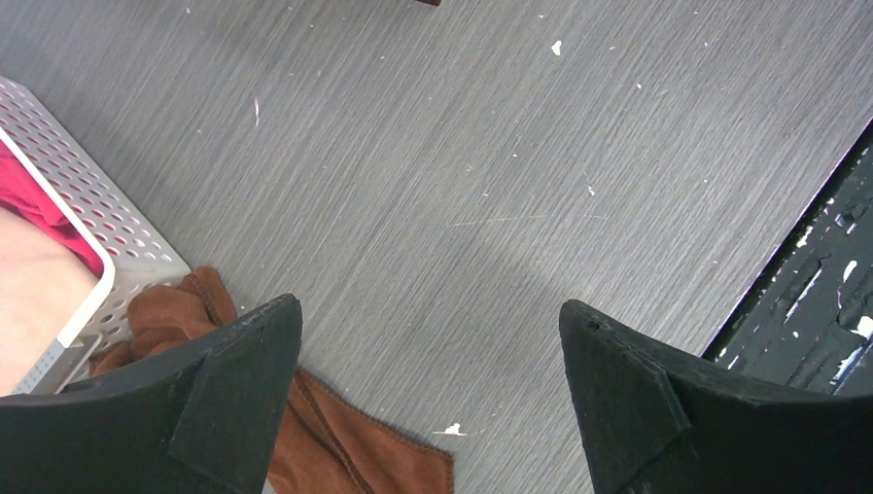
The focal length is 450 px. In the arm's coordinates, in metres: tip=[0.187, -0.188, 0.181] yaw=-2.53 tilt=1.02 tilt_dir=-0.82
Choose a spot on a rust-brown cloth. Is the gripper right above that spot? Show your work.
Rust-brown cloth: pixel (341, 453)
Spot straight below the gripper: (486, 305)
Gap right in the picture ≈ -0.099 m
Gap up in the picture ≈ -0.101 m
Picture right, in the arm's axes = (cos(yaw), sin(yaw)) = (cos(-2.53), sin(-2.53)) = (-0.819, -0.574)
Picture up, in the arm's axes = (-sin(yaw), cos(yaw)) = (0.574, -0.819)
Move = gap right × picture right + gap up × picture up = -0.099 × (-0.819, -0.574) + (-0.101) × (0.574, -0.819) = (0.023, 0.140) m
Target = tip + move = (0.187, -0.188) + (0.023, 0.140) = (0.210, -0.048) m
Length of the move = √(0.023² + 0.140²) = 0.142 m
Lined up (within 0.02 m)? 0.142 ≥ 0.02, so no
